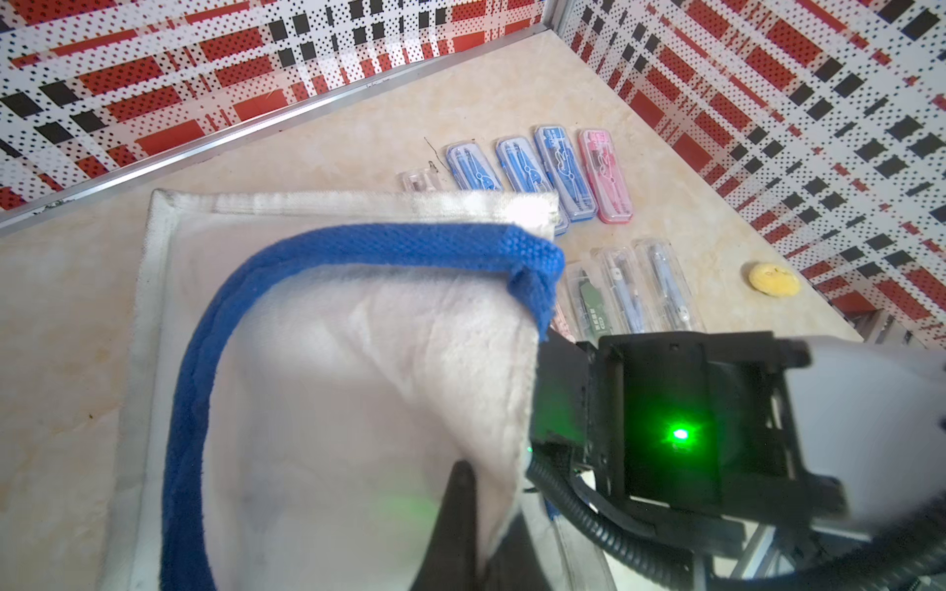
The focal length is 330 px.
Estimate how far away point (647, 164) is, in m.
0.549
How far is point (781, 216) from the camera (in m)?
0.564
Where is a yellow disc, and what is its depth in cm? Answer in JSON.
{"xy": [773, 279], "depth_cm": 47.4}
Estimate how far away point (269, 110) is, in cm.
48.5
